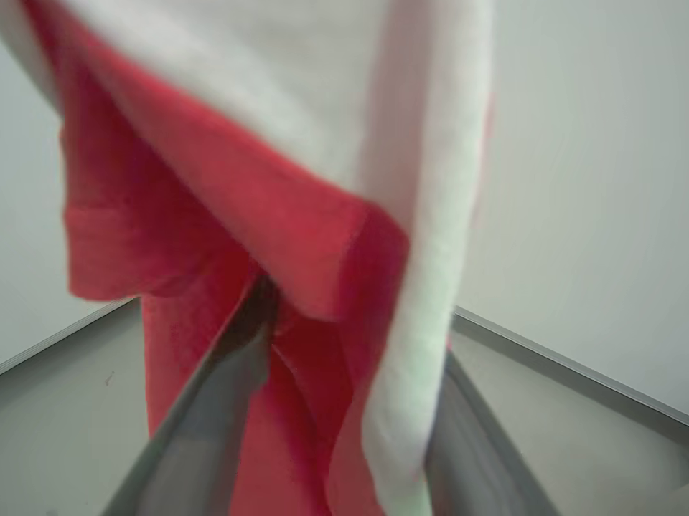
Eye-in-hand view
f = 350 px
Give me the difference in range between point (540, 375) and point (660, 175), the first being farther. 235 mm.
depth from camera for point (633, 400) 585 mm.
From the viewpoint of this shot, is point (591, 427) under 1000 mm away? Yes.
